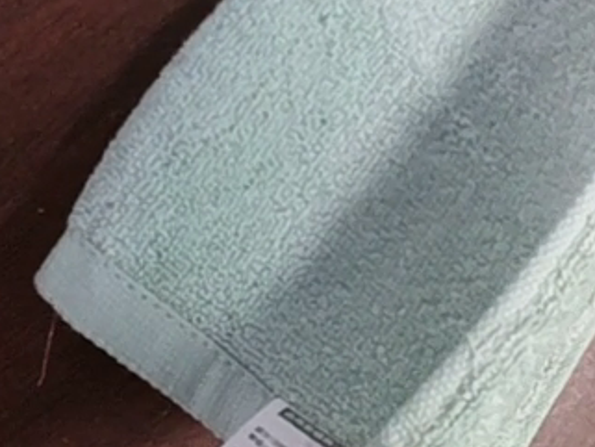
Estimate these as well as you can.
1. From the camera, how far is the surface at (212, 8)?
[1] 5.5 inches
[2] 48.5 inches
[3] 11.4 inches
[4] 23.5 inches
[1] 5.5 inches
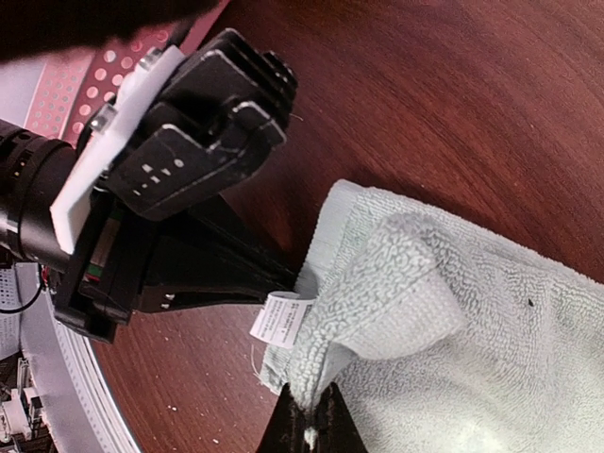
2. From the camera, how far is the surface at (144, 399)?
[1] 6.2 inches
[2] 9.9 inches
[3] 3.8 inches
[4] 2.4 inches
[2] 9.9 inches
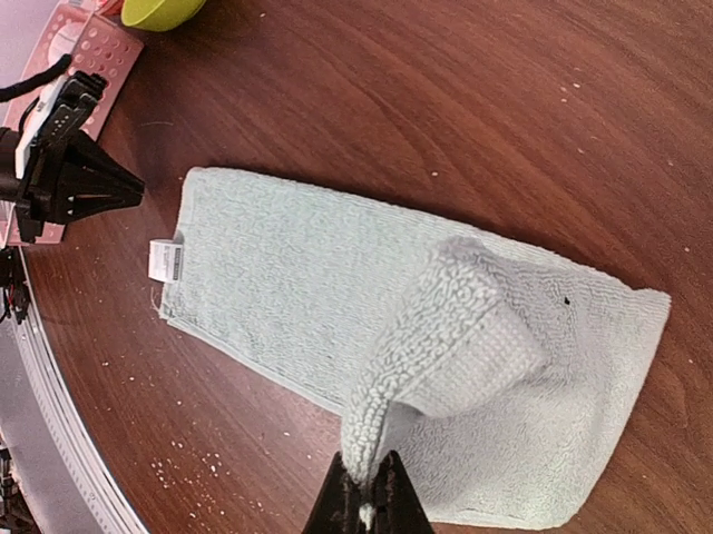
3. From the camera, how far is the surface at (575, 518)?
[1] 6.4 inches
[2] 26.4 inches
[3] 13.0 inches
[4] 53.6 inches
[1] 6.4 inches
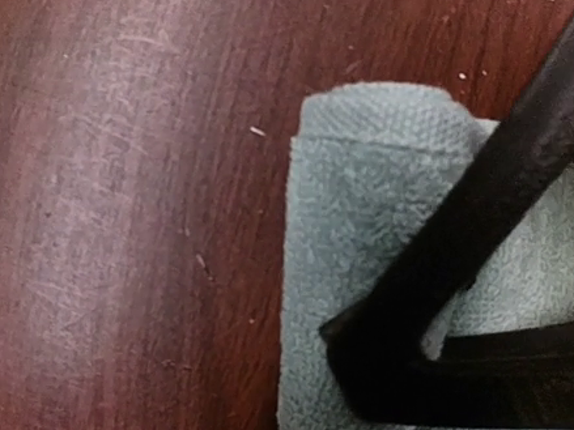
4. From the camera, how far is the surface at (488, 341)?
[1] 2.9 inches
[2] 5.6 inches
[1] 2.9 inches
